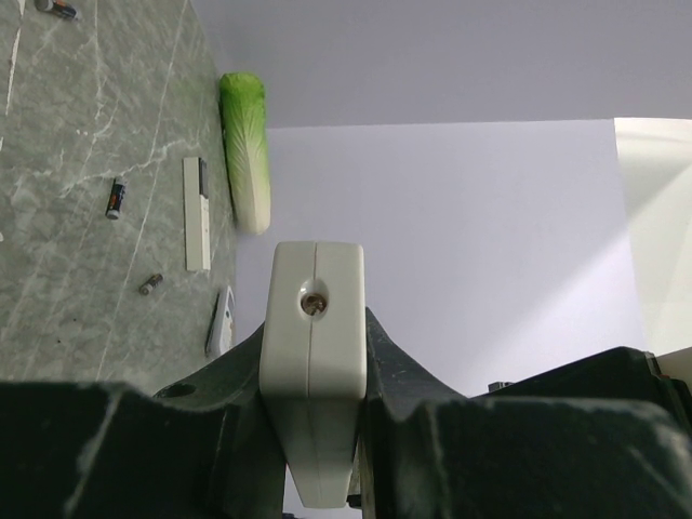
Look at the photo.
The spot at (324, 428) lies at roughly 9.4 cm from the camera.
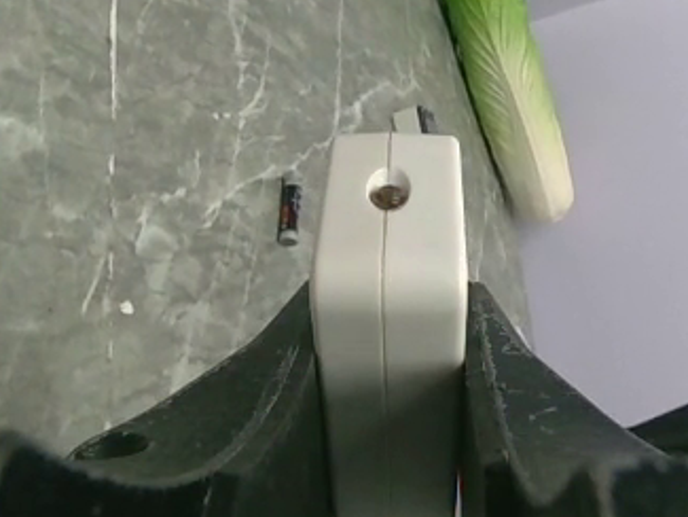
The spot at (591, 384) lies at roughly 84.5 cm from the camera.
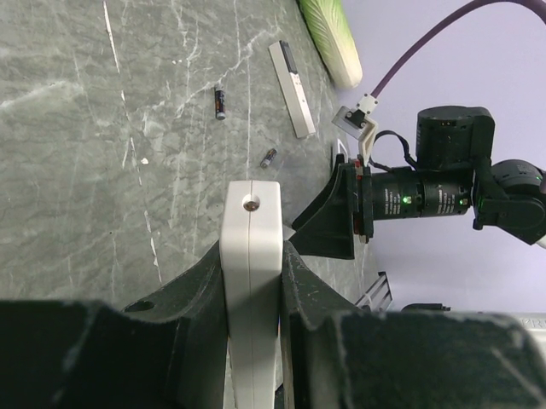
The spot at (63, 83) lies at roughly 23.4 cm from the camera.
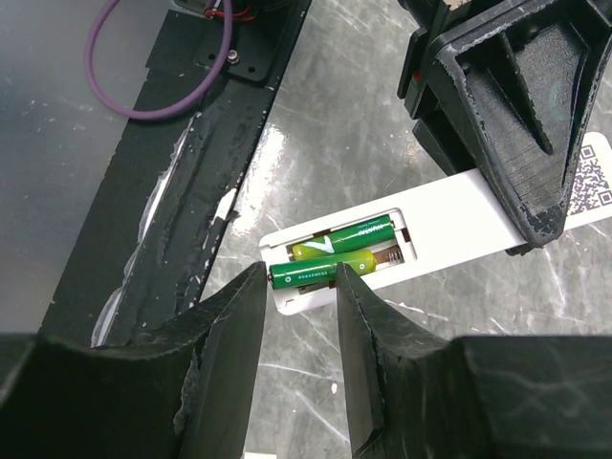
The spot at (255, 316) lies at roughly 12.7 cm from the camera.
